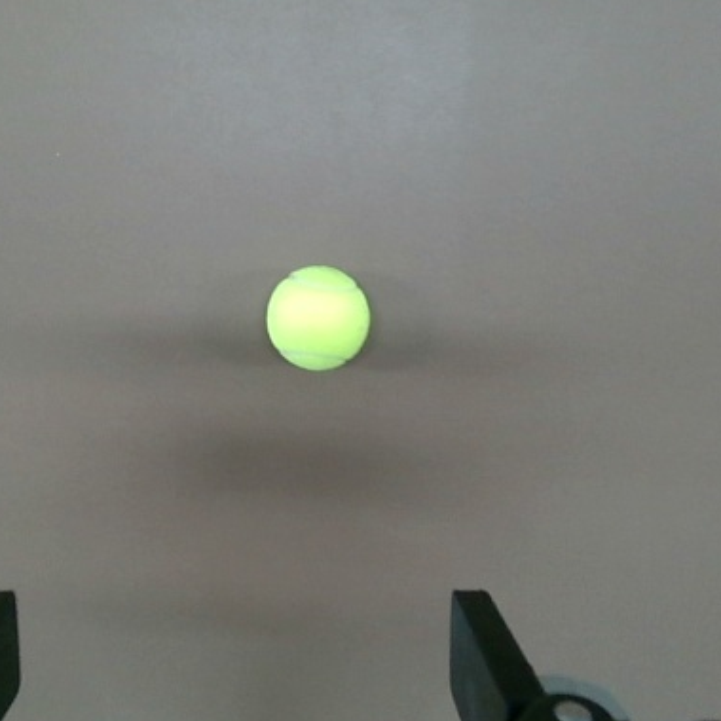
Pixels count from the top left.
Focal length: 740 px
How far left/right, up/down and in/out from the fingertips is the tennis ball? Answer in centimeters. 3.2 right, 4.1 up, 29.4 forward
